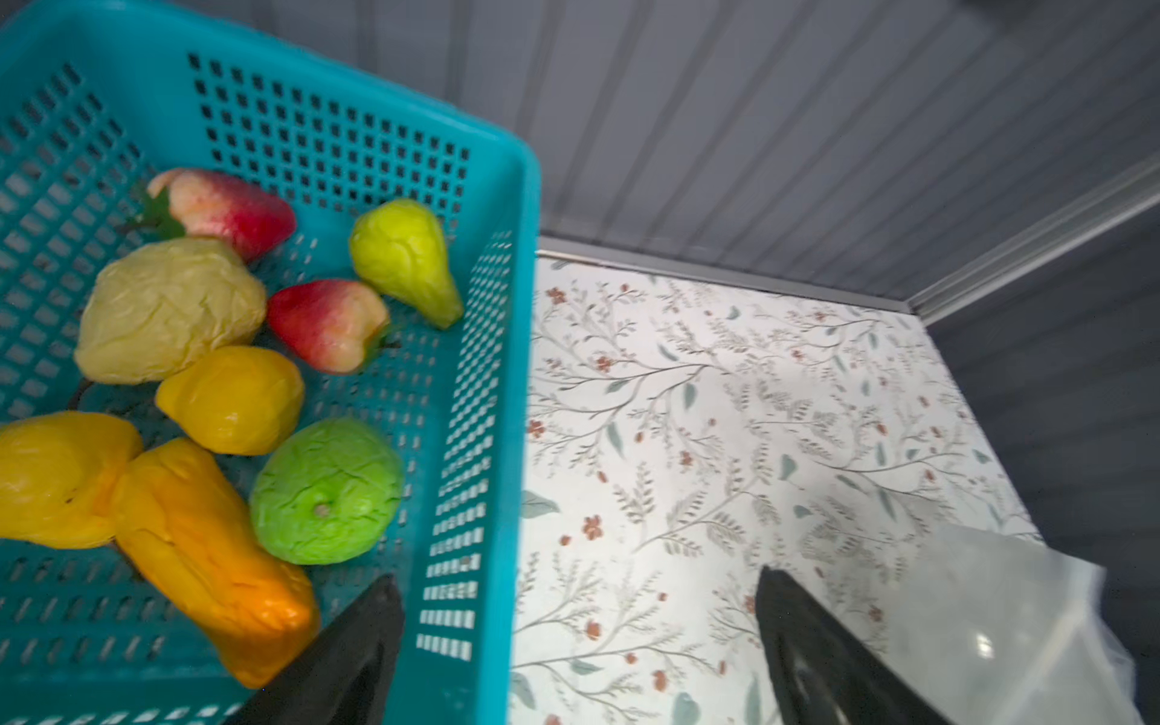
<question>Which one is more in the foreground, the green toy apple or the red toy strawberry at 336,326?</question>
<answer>the green toy apple</answer>
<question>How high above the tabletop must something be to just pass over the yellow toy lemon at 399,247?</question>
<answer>roughly 7.0 centimetres</answer>
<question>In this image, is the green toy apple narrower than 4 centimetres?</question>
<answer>no</answer>
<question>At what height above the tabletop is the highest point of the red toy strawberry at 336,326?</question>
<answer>roughly 5.2 centimetres</answer>
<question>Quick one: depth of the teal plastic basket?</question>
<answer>roughly 23.6 centimetres</answer>
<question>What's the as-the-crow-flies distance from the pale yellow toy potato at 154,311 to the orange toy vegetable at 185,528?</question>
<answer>roughly 10.3 centimetres</answer>
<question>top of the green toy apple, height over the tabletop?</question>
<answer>roughly 6.9 centimetres</answer>
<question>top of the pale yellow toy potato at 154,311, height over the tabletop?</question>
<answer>roughly 6.6 centimetres</answer>
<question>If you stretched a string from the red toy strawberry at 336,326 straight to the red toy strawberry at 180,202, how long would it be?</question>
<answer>roughly 11.2 centimetres</answer>
